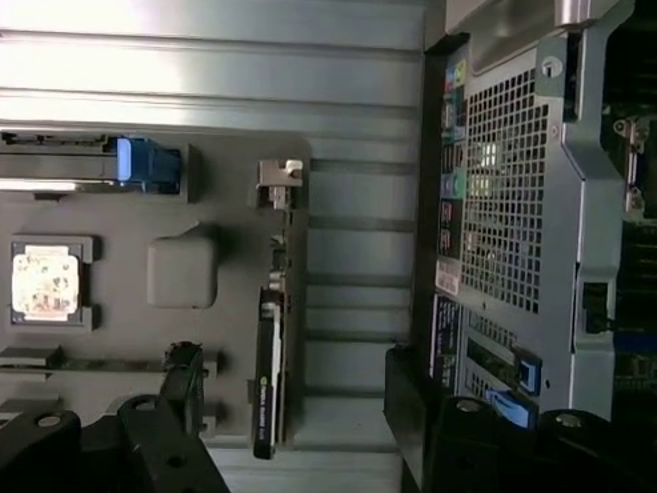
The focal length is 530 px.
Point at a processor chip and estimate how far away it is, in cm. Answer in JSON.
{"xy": [45, 271], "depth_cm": 34.3}
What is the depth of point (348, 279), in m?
0.37
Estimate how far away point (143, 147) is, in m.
0.21
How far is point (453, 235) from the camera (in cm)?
32.5
